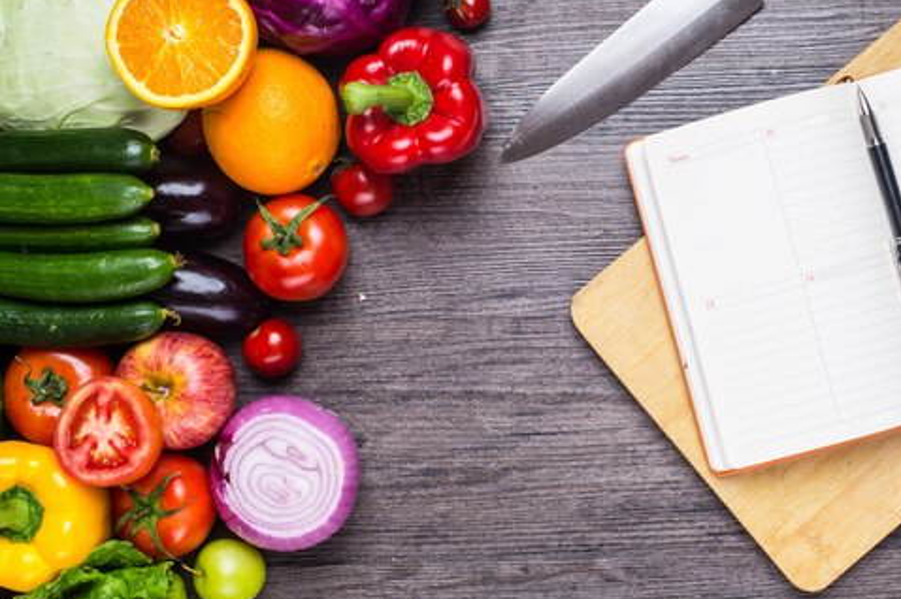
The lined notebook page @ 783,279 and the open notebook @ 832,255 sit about 0.032 meters from each other.
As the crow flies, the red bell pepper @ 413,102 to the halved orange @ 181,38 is 0.134 meters.
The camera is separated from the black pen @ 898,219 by 0.881 meters.
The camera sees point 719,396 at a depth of 0.892 meters.
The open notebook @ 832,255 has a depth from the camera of 0.892 meters.
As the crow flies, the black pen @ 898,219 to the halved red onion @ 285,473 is 0.390 meters.
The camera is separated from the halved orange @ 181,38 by 0.851 meters.
